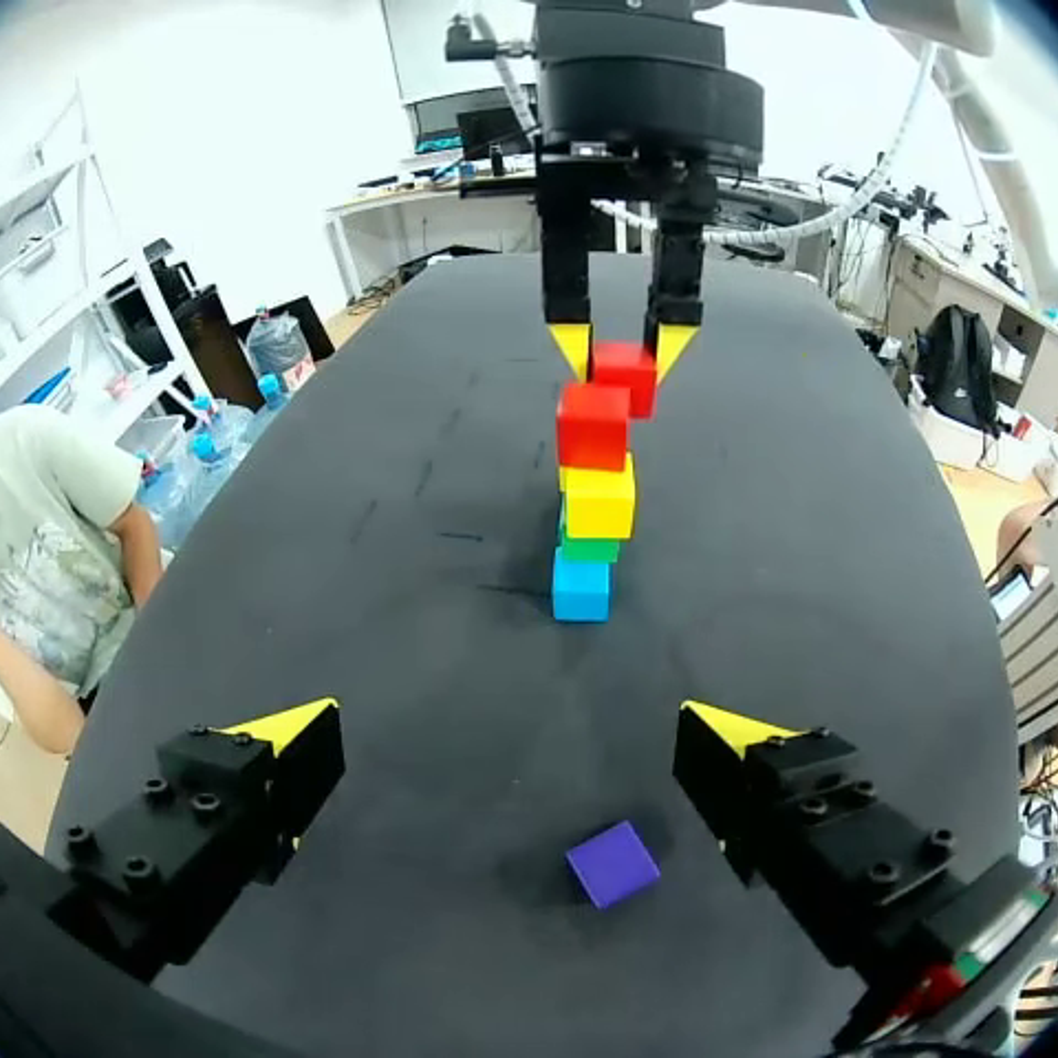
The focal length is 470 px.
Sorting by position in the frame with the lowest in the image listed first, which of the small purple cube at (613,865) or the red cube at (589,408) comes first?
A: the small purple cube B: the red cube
A
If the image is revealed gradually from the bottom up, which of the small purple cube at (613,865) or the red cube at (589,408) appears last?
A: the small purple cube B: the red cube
B
